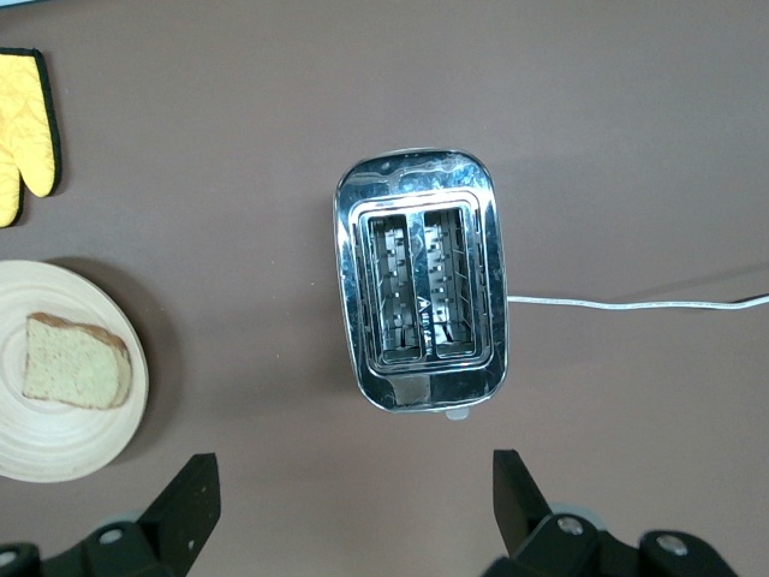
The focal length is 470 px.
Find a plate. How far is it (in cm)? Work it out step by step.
Position in the image: (54, 441)
Endpoints: (73, 273), (73, 479)
Size in the image = 479 - 273 = 206 px
True size ≈ 28.6 cm
Depth = focal length · true size / size in the image = 470 · 28.6 / 206 = 65.3 cm
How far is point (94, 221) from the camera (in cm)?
62.2
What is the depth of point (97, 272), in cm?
63.2
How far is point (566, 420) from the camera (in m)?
0.633
